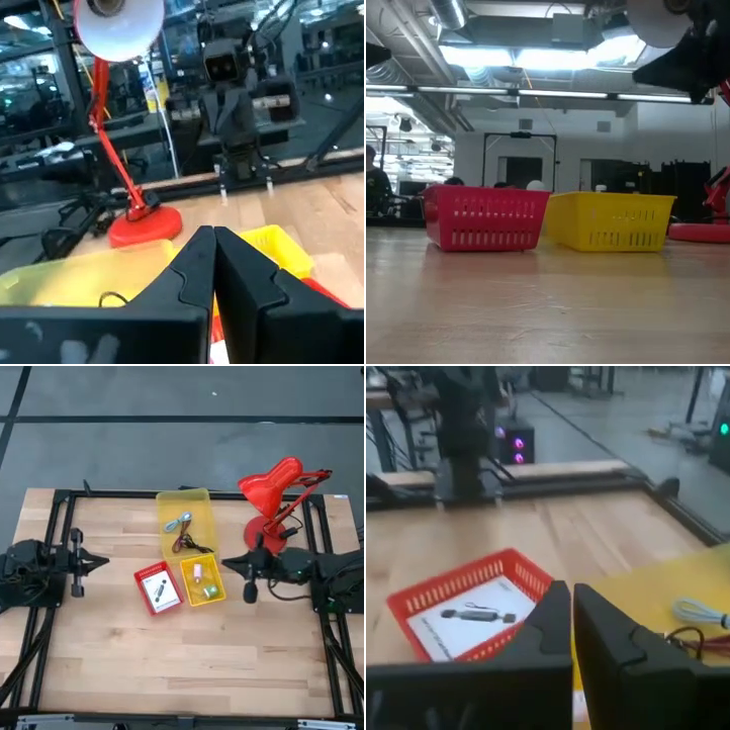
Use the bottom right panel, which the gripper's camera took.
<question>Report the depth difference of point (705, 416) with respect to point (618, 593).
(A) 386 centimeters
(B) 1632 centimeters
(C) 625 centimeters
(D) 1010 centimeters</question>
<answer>(A)</answer>
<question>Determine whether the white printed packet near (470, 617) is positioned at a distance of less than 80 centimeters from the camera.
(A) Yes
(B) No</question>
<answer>(A)</answer>
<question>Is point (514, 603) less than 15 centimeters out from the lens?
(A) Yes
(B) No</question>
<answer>(B)</answer>
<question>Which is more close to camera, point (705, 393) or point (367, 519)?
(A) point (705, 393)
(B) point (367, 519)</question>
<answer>(B)</answer>
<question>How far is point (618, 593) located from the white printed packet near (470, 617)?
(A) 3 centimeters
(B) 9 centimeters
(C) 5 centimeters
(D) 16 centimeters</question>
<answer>(D)</answer>
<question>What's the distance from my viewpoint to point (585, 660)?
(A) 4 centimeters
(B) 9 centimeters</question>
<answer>(B)</answer>
